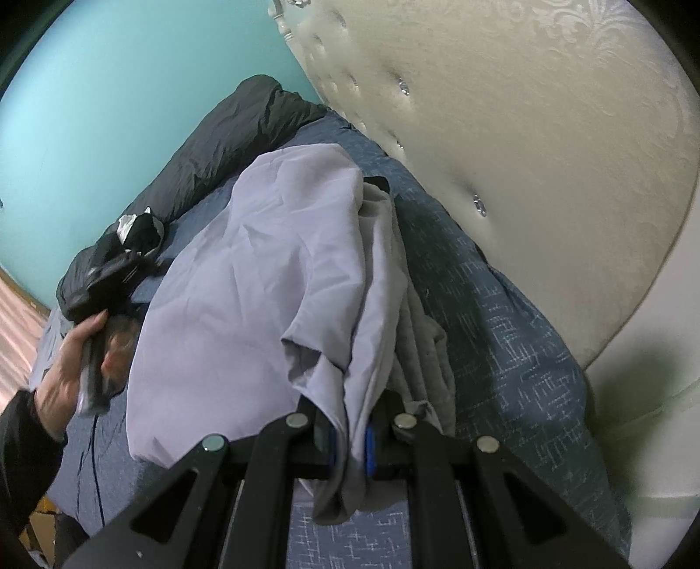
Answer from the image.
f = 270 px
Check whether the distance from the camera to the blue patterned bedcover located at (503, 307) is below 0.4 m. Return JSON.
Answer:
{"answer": true}
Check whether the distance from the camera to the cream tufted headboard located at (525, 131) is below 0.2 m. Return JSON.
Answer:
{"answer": true}
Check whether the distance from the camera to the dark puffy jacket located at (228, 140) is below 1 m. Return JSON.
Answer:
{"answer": true}
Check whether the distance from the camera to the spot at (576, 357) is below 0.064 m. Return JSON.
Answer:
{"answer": false}
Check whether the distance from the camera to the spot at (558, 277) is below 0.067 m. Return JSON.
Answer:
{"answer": false}
